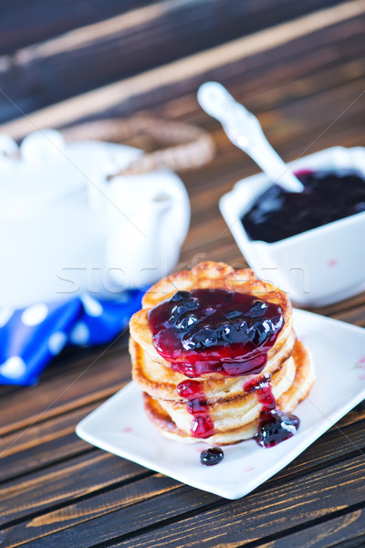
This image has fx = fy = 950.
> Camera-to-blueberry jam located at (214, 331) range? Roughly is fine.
Close to 45 centimetres.
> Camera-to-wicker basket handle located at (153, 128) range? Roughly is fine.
Close to 84 centimetres.
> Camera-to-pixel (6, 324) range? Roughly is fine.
Close to 58 centimetres.
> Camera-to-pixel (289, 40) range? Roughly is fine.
Close to 100 centimetres.
